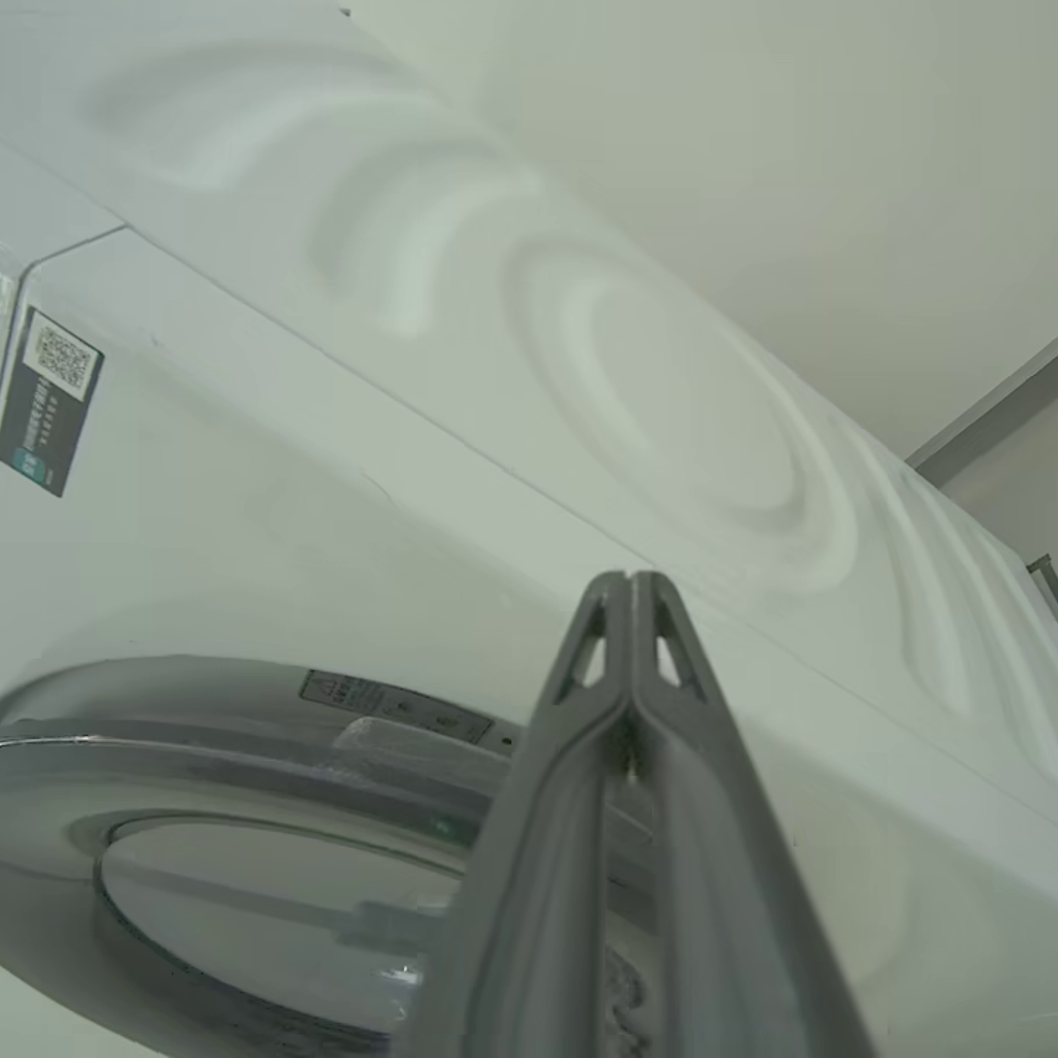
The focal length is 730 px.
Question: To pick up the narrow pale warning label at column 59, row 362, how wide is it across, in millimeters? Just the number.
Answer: 24

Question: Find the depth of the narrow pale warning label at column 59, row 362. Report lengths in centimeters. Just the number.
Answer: 20.2

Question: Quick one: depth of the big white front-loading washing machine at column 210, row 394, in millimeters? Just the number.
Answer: 206

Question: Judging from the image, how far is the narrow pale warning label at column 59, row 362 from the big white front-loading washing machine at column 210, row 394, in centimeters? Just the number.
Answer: 4.2

